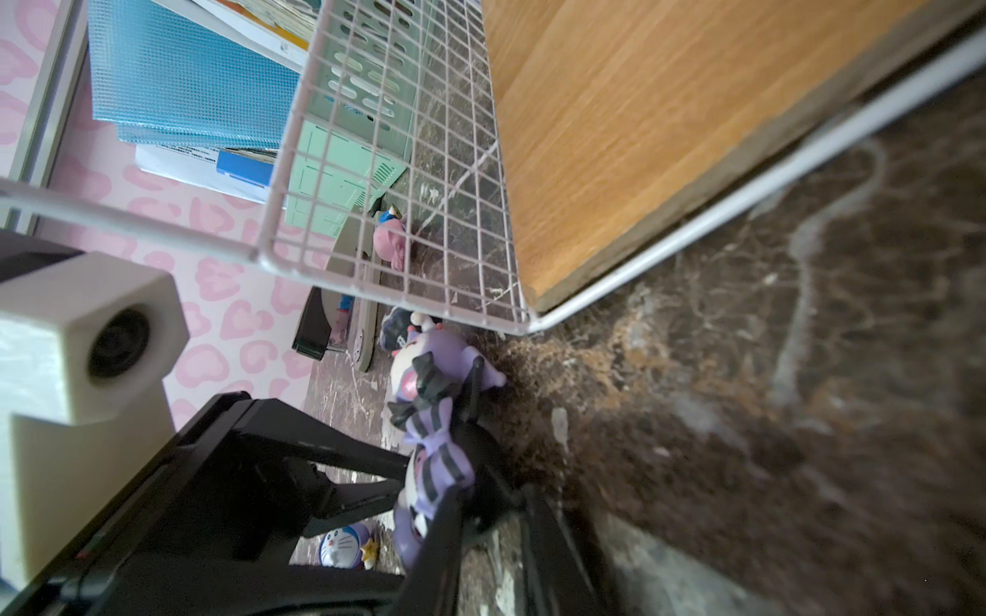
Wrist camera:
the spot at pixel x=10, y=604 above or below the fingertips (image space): below
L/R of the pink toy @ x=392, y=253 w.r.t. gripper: left
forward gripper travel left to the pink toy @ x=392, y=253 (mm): 172
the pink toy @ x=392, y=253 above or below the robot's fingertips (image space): above
